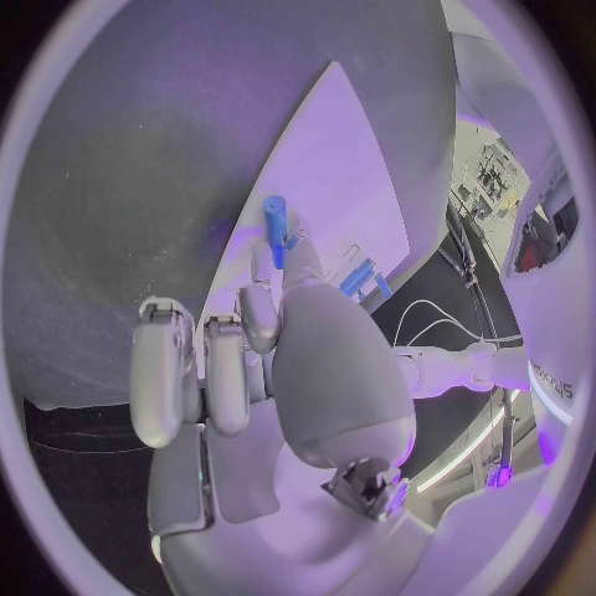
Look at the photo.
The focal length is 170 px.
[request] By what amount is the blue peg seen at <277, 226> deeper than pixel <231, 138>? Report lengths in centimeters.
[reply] 3.8 cm
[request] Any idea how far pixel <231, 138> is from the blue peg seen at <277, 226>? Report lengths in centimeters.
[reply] 5.2 cm
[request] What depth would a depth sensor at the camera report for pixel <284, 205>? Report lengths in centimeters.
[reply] 10.0 cm
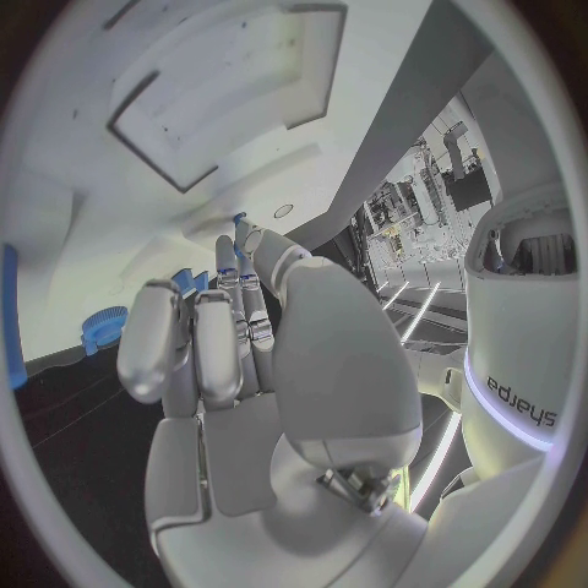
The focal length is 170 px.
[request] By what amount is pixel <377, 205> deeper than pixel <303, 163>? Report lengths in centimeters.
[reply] 300.2 cm
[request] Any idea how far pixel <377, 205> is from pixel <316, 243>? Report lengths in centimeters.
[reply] 345.9 cm
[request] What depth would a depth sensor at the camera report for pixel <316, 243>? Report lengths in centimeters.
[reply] 56.2 cm
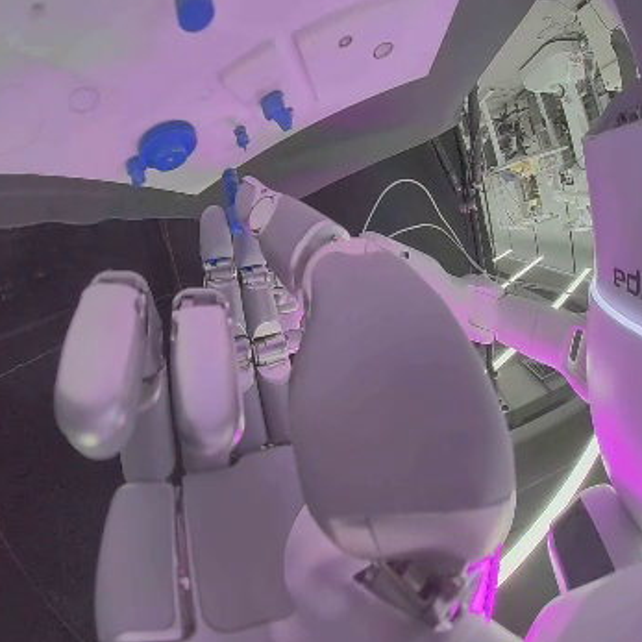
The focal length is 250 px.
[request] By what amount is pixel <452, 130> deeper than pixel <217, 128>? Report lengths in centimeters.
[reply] 42.8 cm
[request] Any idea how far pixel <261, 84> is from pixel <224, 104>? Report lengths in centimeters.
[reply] 4.1 cm
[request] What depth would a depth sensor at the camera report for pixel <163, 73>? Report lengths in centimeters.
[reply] 12.4 cm
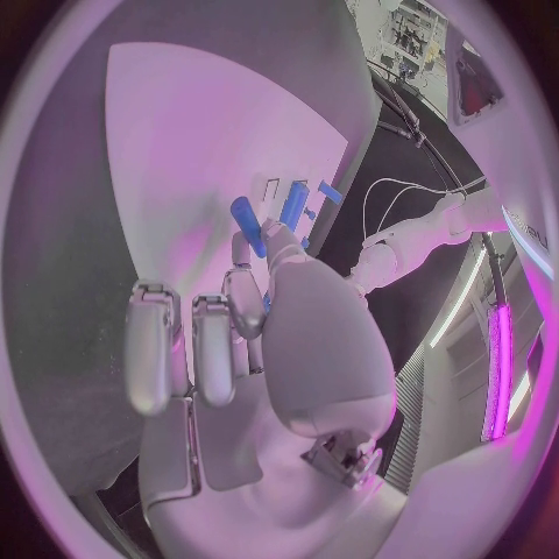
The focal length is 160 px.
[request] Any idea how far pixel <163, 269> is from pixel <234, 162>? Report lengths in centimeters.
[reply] 8.3 cm
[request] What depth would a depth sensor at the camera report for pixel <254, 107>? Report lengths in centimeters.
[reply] 8.6 cm
